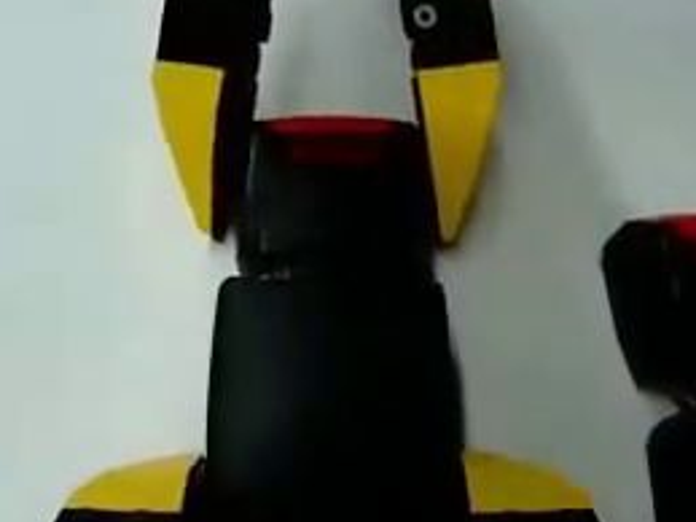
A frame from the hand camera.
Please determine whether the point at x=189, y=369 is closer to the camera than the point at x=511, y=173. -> Yes.
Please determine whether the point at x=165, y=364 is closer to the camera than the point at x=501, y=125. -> Yes.
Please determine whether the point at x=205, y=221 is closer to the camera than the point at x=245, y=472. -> No.
